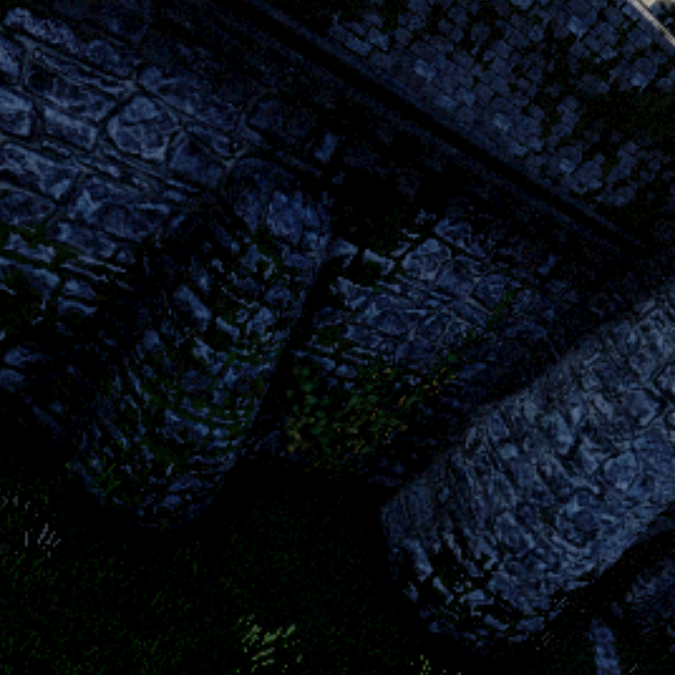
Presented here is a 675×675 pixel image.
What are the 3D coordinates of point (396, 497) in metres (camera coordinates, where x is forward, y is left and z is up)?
(17.52, -1.35, -3.62)

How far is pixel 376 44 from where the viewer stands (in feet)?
35.1

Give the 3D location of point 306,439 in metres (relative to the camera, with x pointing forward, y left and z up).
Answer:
(16.28, 0.59, -2.15)

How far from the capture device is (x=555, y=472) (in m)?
14.1

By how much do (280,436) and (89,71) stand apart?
7.66 metres

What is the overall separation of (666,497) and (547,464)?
2.23 m

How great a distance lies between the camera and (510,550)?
1477 centimetres

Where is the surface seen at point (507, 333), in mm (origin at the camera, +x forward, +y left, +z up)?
(15881, -3389, -13)

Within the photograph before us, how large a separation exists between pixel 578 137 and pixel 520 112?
45.6 inches

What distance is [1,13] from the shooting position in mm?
9969

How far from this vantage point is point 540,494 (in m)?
14.2

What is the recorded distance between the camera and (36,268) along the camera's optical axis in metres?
12.2

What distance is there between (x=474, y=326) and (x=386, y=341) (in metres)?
1.76

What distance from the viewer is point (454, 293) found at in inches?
580

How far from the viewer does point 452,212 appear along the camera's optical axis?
43.3 feet

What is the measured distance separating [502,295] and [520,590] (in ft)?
18.8

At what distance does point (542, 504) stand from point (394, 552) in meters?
3.77

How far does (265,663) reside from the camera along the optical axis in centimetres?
1147
